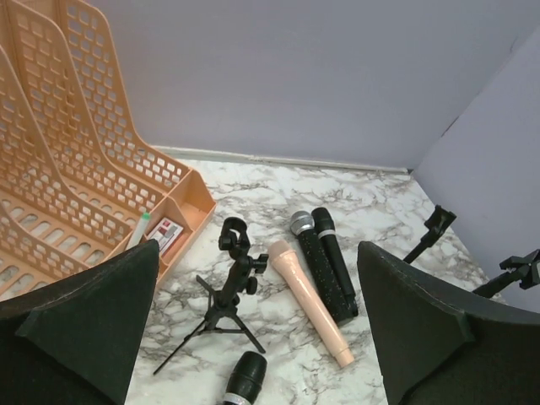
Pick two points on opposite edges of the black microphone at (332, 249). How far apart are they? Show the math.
Real size ≈ 23.2 cm
Edges: (318, 207), (354, 315)
Size in pixels = √((354 − 318)² + (315 − 207)²) = 114 px
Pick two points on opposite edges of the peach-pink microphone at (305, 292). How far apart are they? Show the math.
Real size ≈ 23.0 cm
Edges: (273, 243), (352, 361)
Size in pixels = √((352 − 273)² + (361 − 243)²) = 142 px
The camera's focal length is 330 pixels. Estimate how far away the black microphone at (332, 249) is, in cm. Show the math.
Distance = focal length × real size ÷ size in pixels = 330 × 23.2 ÷ 114 = 67.2 cm
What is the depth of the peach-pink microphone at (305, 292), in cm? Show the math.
Distance = focal length × real size ÷ size in pixels = 330 × 23.0 ÷ 142 = 53.5 cm
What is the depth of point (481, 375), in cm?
6.3
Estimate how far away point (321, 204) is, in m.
0.784
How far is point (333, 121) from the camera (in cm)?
81.5
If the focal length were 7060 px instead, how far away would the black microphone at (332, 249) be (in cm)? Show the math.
Distance = focal length × real size ÷ size in pixels = 7060 × 23.2 ÷ 114 = 1436.8 cm
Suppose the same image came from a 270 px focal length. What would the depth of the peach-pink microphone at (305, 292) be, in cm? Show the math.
Distance = focal length × real size ÷ size in pixels = 270 × 23.0 ÷ 142 = 43.7 cm
